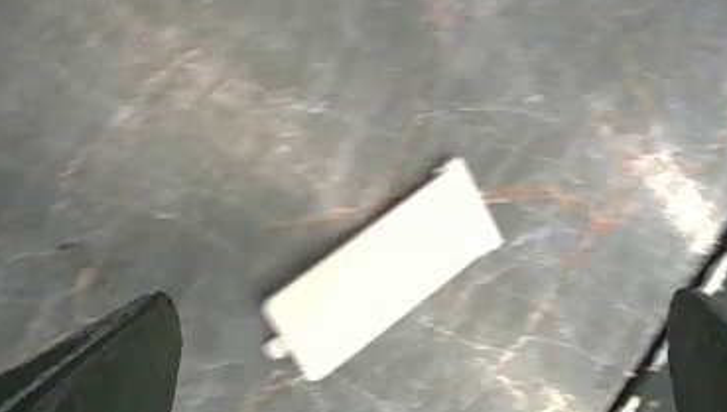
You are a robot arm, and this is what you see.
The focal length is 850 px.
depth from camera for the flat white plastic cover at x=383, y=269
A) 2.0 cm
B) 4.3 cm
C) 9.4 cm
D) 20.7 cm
D
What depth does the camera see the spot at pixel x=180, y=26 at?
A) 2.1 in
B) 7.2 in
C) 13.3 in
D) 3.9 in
B
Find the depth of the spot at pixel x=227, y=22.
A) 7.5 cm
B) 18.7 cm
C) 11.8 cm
B
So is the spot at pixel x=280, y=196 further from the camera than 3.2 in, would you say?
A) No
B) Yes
B
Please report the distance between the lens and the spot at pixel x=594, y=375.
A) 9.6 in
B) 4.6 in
A
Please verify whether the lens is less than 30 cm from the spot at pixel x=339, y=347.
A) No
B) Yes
B
